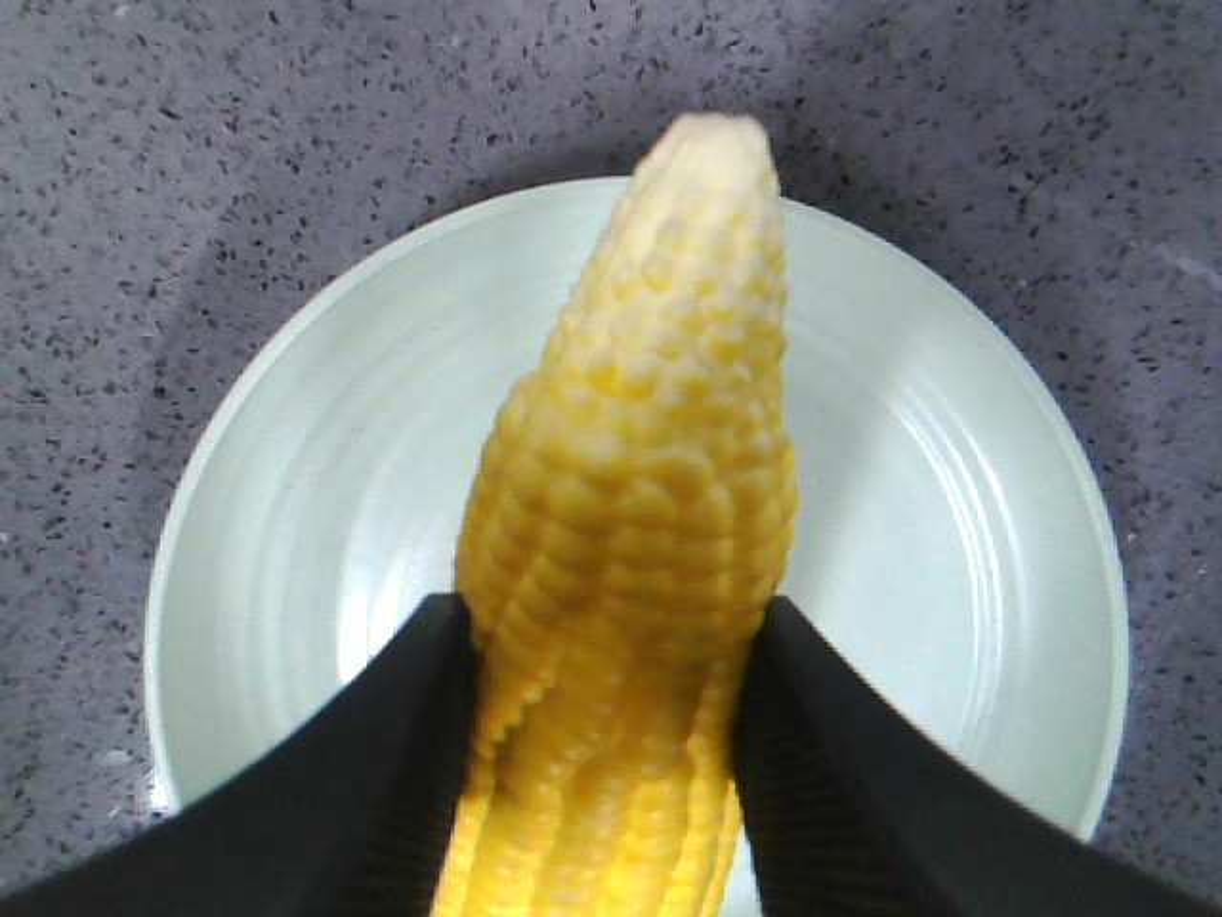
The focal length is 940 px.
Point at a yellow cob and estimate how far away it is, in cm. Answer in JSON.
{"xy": [625, 539], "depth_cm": 9.8}
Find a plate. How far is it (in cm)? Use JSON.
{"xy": [951, 562], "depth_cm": 20.8}
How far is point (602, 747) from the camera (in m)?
0.106
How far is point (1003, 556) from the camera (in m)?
0.204
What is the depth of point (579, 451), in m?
0.098
